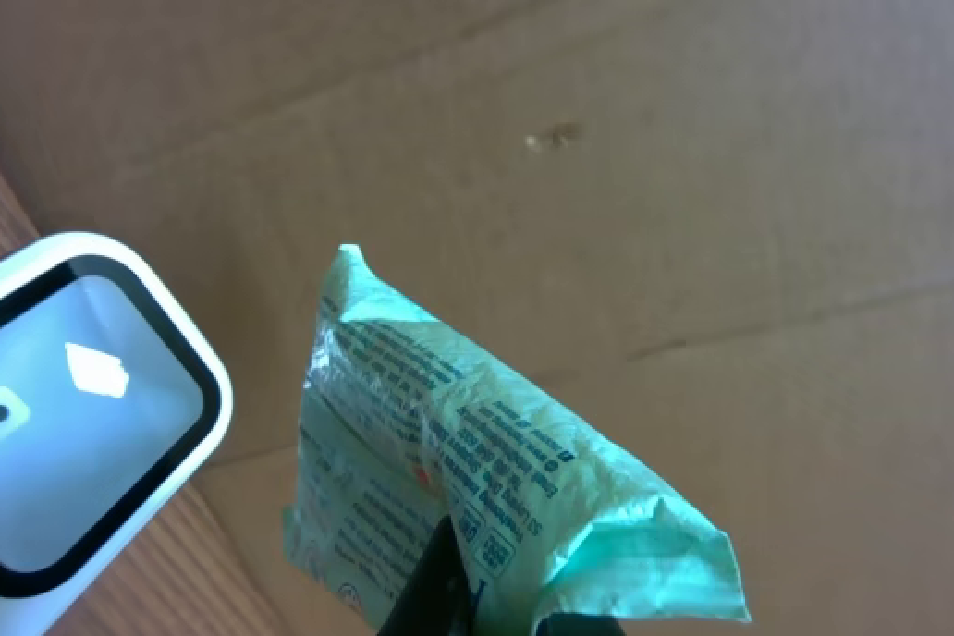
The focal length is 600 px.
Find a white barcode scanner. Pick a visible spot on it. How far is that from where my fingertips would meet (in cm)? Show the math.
Where the fingertips would meet: at (501, 550), depth ~ 9.5 cm
White barcode scanner: at (74, 394), depth ~ 17.9 cm
Forward = object depth - fingertip depth = 17.9 - 9.5 = 8.4 cm
Right of the fingertips ~ -12.9 cm
Down from the fingertips ~ -1.5 cm
Distance = sqrt(forward**2 + right**2 + down**2) = sqrt(8.4**2 + (-12.9)**2 + (-1.5)**2) = 15.5 cm
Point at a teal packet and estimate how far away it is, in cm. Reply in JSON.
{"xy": [437, 437], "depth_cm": 8.7}
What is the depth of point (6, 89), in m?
0.263
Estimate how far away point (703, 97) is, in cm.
22.9
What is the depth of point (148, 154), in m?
0.268
